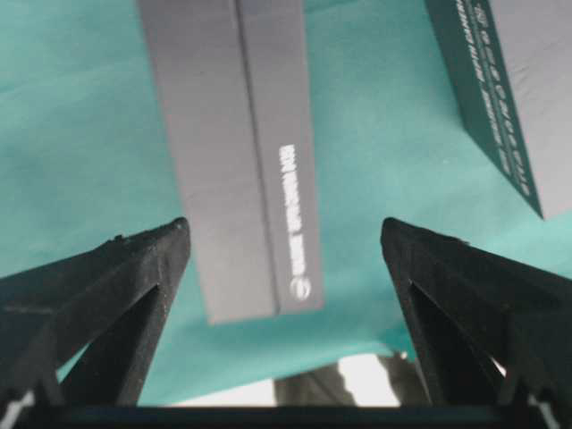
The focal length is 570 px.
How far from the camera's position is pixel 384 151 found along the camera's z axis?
1.069 feet

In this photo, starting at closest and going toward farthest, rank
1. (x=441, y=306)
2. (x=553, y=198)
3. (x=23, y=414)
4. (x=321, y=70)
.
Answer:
(x=23, y=414) → (x=441, y=306) → (x=553, y=198) → (x=321, y=70)

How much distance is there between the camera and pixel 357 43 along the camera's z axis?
291mm

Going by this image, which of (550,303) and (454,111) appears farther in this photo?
(454,111)

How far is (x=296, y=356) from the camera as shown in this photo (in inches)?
14.02

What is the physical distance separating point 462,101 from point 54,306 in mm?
258

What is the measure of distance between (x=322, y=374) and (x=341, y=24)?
0.21 m

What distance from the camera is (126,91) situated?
0.944 ft

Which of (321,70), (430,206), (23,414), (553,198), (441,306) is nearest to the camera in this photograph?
(23,414)

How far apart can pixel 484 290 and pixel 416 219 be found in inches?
10.08

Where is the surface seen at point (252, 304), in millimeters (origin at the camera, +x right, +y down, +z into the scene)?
(-10, 40, 241)

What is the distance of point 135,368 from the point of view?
0.13 metres

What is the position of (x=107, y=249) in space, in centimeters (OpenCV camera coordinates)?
(-3.9, 0.9, 13.0)

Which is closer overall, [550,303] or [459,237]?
[550,303]

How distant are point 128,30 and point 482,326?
22.9cm

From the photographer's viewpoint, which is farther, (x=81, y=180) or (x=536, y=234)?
(x=536, y=234)

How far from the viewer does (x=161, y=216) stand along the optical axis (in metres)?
0.33

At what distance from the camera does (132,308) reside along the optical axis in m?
0.14

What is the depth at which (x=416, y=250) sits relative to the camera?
133mm

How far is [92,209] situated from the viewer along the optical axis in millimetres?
321

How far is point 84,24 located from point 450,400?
23.3 cm

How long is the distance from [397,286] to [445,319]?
19 millimetres

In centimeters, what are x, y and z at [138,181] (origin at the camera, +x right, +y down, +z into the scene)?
(-7.7, -1.6, 31.6)
